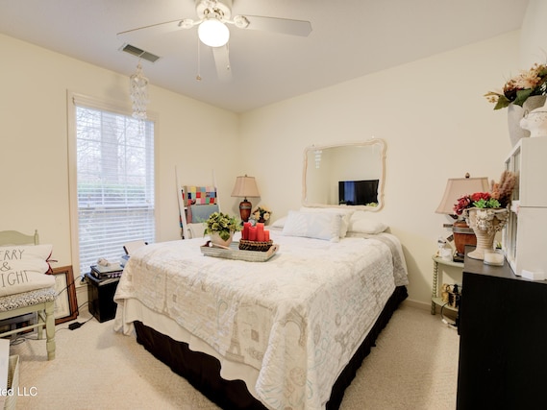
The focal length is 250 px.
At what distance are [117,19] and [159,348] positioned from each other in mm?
2557

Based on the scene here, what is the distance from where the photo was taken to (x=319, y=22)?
2068mm

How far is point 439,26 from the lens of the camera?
2175mm

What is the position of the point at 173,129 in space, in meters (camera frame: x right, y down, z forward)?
(-1.37, -1.04, 3.39)

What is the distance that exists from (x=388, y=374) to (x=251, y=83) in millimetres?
3205

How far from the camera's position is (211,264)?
1609 mm

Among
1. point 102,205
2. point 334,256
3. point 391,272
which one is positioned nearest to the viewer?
point 334,256

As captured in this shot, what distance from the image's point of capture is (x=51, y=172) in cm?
240

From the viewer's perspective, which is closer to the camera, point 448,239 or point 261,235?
point 261,235

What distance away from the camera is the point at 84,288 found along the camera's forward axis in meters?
2.64

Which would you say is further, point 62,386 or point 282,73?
point 282,73

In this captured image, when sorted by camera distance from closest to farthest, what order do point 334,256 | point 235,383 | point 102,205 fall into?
point 235,383 → point 334,256 → point 102,205

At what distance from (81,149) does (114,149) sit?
0.33 m

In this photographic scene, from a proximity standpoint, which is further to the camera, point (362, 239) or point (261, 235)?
point (362, 239)

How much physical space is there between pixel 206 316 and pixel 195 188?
2.50 m

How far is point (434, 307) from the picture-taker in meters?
2.64

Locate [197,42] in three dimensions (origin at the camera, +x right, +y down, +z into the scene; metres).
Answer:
(-0.70, -1.49, 2.29)

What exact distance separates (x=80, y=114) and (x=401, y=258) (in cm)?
367

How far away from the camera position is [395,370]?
5.83 feet

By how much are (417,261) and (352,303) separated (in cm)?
167

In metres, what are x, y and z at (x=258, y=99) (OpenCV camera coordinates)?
(-0.24, -1.57, 3.74)

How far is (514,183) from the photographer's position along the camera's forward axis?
4.07ft

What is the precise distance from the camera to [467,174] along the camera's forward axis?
8.13 feet
